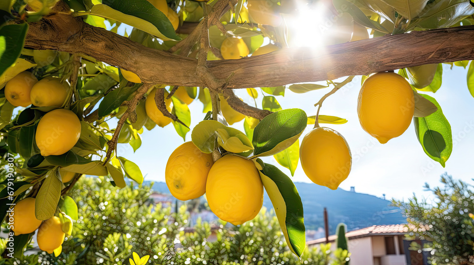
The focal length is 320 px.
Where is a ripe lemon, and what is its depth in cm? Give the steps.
Pixel: (385, 105)
Opposite edges: (382, 142), (388, 72)
Size in pixels = sqrt((388 - 382)^2 + (142 - 72)^2) = 70 px
Real size: about 9.1 cm
Distance from the camera = focal length * real size / size in pixels = 320 * 9.1 / 70 = 41.6 cm
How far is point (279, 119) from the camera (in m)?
0.403
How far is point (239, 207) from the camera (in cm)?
37.3
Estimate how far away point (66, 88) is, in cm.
56.4
